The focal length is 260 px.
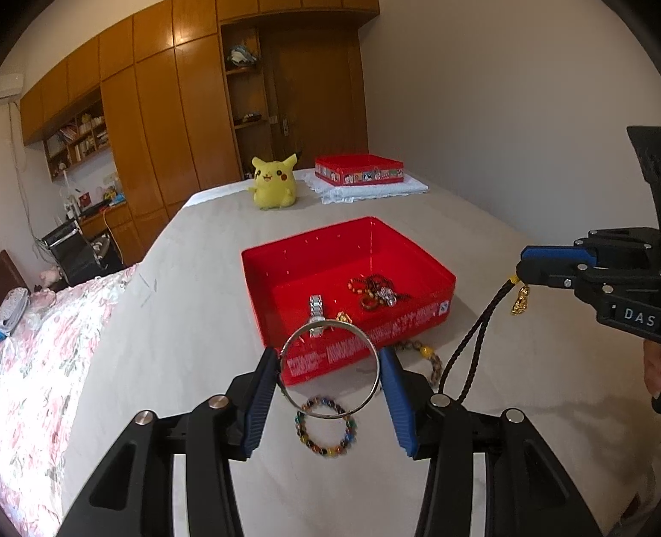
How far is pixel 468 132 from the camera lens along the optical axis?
3.877 ft

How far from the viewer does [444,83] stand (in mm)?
1190

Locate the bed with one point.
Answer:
[65, 349]

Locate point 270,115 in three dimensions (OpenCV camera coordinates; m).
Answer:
(-0.580, -1.508, 2.219)

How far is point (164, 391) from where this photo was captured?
266 millimetres

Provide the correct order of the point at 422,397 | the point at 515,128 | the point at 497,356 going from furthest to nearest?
the point at 515,128, the point at 497,356, the point at 422,397

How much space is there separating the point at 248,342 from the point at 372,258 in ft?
0.875

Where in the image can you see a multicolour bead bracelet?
(327, 429)

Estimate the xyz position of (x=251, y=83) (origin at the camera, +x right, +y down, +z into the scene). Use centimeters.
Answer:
(-68.2, -162.3, 179.5)

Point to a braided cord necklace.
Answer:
(470, 339)

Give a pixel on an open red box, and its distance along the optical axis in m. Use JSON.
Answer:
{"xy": [414, 326], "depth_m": 0.309}

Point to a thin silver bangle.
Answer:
(331, 369)

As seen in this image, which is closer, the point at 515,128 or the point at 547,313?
the point at 547,313

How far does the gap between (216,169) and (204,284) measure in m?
1.815

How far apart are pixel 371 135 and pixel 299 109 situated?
0.801m

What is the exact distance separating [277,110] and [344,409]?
8.893 ft

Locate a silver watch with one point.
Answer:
(315, 317)

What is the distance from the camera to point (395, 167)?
2.662 ft

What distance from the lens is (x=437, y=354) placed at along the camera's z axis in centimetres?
29.0

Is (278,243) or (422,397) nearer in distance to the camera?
(422,397)

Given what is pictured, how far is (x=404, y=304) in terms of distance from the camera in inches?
11.03

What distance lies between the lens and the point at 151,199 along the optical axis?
1835mm

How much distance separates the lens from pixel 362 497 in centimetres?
16.4
